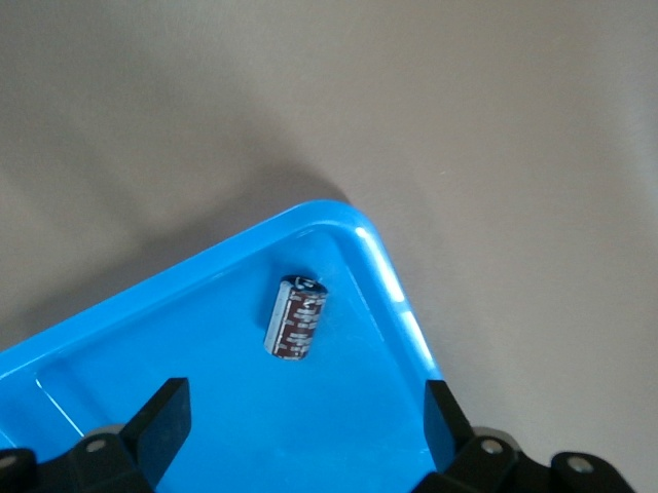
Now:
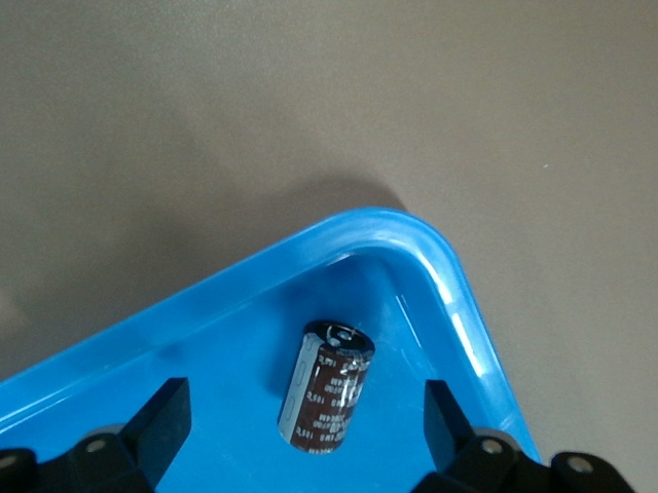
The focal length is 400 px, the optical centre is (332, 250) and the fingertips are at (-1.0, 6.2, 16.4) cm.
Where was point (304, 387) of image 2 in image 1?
[281, 316]
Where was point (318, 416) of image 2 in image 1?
[289, 334]
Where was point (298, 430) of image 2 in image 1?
[277, 344]
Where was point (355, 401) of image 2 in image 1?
[314, 325]
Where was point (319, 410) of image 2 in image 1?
[290, 330]
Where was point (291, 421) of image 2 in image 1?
[272, 339]
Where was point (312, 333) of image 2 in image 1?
[285, 281]
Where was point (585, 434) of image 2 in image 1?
[481, 361]
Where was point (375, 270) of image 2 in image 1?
[328, 241]
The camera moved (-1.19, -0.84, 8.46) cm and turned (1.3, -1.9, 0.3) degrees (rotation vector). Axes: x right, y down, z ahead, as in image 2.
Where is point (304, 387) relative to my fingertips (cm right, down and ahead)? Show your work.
Match in image 1: (281, 316)
Lens distortion: small
With the camera's turn undone = (281, 316) rotated by (-1.3, 1.9, -0.3) degrees = (295, 325)
Disparity in y = 325 - 387 = -62 px
Pixels from centre = 325 - 250 = 75 px
Depth = (focal length · move down - pixels from centre · move ahead) / disparity = (400 · (-0.84) - 75 · 8.46) / (-62) = (-336 - 634.5) / (-62) = -970.5 / (-62) = 15.7 cm
Right of the camera = (x - centre x) · depth / focal length = (304 - 332) · 15.7 / 400 = -1.1 cm
Down from the camera = (y - centre y) · depth / focal length = (387 - 250) · 15.7 / 400 = 5.4 cm
From the fingertips = (right, down, depth) - fingertips = (-1.1, 5.4, 15.7) - (-1.0, 6.2, 16.4) = (-0.1, -0.8, -0.7) cm
Between the fingers? yes
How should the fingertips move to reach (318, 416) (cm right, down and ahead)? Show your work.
Match in image 1: (289, 334)
Lens distortion: small
With the camera's turn undone = (289, 334) rotated by (-1.3, 1.9, -0.3) degrees = (303, 343)
Disparity in y = 343 - 416 = -73 px
Pixels from centre = 343 - 250 = 93 px
Depth = (focal length · move down - pixels from centre · move ahead) / disparity = (400 · (-0.84) - 93 · 8.46) / (-73) = (-336 - 786.78) / (-73) = -1122.78 / (-73) = 15.4 cm
Right of the camera = (x - centre x) · depth / focal length = (318 - 332) · 15.4 / 400 = -0.5 cm
Down from the camera = (y - centre y) · depth / focal length = (416 - 250) · 15.4 / 400 = 6.4 cm
From the fingertips = (right, down, depth) - fingertips = (-0.5, 6.4, 15.4) - (-1.0, 6.2, 16.4) = (0.5, 0.2, -1.0) cm
Between the fingers? yes
